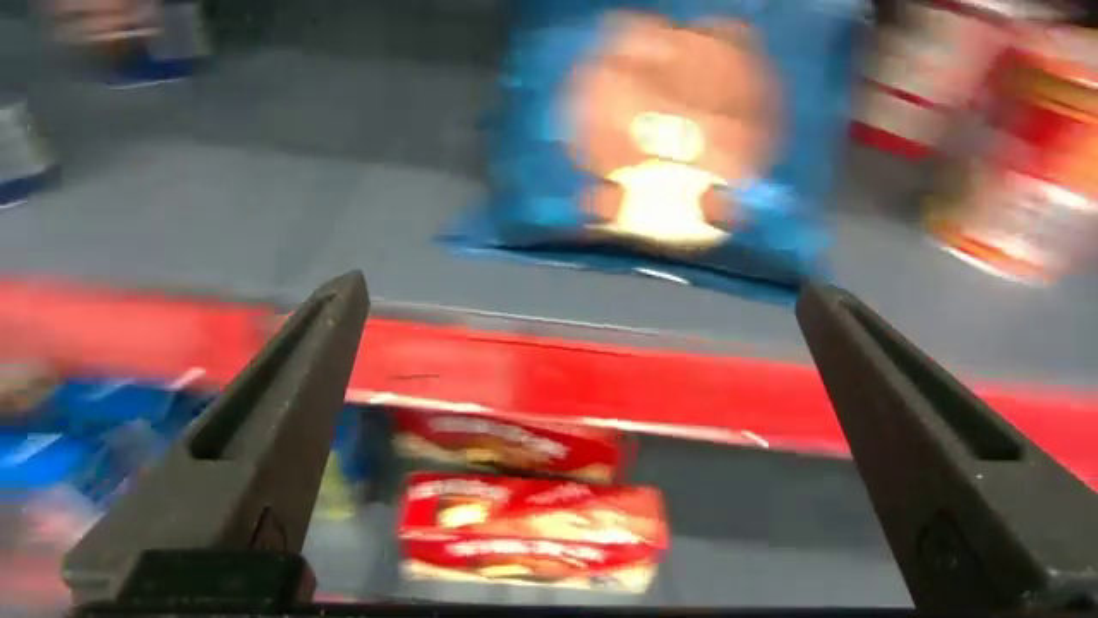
Question: Would carrying the red box seen at (x=493, y=529) to the crinkly blue chip bag seen at (x=669, y=129) move it farther from the camera or closer to the camera?
1: closer
2: farther
Answer: 1

Question: To drag the crinkly blue chip bag seen at (x=669, y=129) across to the red box seen at (x=493, y=529), does it go up or down in the image?
1: up
2: down
Answer: 2

Question: Going by the image alone, is the crinkly blue chip bag seen at (x=669, y=129) on the right or the left of the red box seen at (x=493, y=529)?
1: left
2: right
Answer: 2

